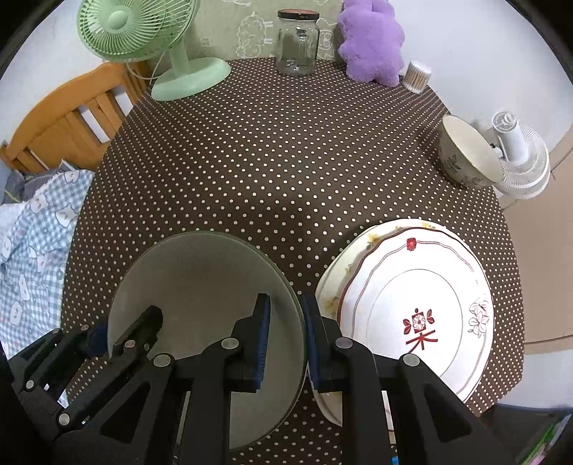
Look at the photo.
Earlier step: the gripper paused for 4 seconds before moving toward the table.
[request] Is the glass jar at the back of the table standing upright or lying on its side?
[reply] Standing upright
[request] Find out if the point at (409, 319) is farther than 10 in from the camera
Answer yes or no.
[reply] no
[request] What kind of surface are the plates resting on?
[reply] They are on a table covered with a dark brown cloth with small light dots.
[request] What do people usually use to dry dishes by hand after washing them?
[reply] A dish towel
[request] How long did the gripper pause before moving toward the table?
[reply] The gripper paused for 4 seconds.
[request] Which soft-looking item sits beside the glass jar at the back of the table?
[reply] A purple plush toy
